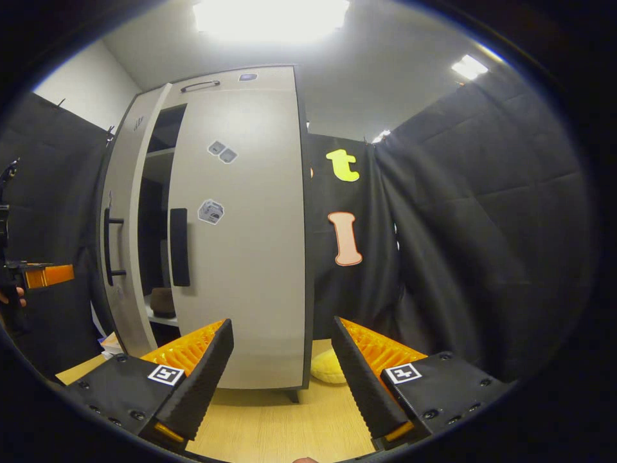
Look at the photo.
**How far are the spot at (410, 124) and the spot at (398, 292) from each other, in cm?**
99.7

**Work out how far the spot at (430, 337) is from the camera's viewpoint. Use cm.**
66.3

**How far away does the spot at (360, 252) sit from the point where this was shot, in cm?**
104.8

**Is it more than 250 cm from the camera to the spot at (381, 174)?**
no

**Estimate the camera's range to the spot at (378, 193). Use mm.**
1087

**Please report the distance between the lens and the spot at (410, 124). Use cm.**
85.0

